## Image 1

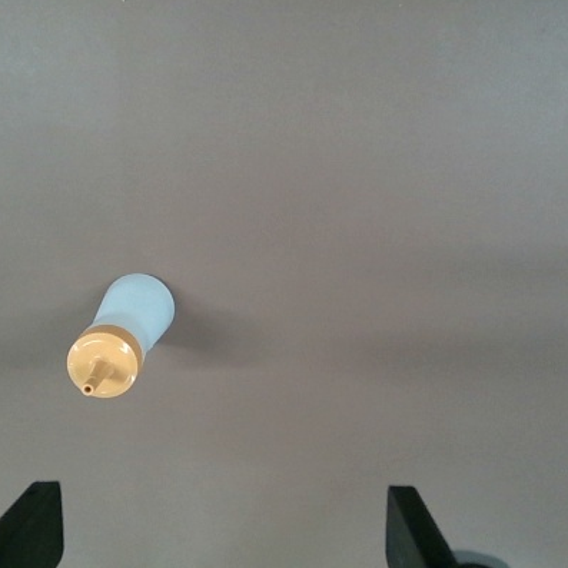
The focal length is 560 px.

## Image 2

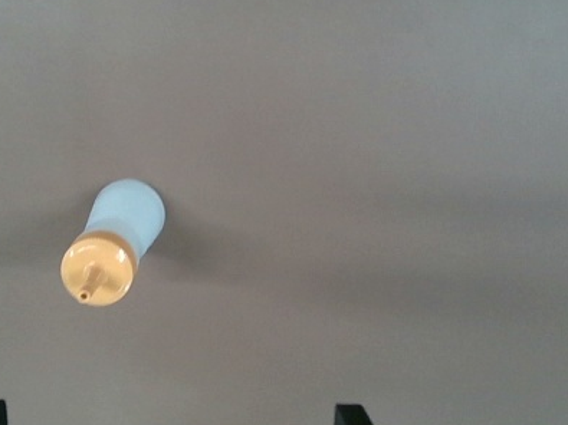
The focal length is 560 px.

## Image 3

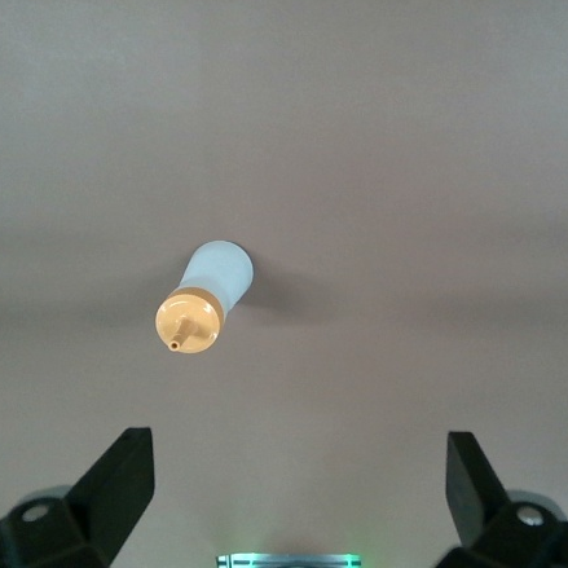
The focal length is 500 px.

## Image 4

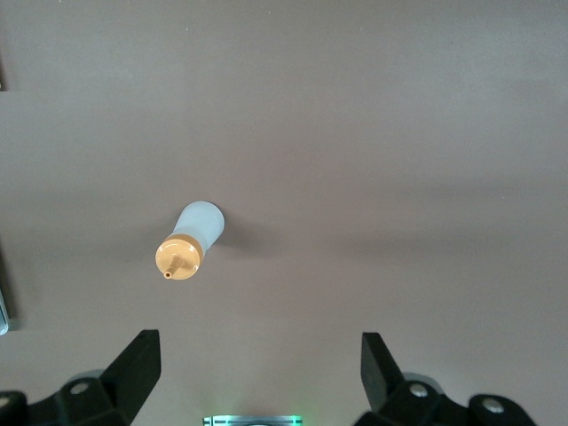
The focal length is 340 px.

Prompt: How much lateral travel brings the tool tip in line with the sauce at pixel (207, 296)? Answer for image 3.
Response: 9.5cm left

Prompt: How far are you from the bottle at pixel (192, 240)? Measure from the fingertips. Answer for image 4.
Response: 27.4cm

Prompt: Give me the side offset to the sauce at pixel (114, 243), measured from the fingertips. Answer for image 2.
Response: 5.8cm left

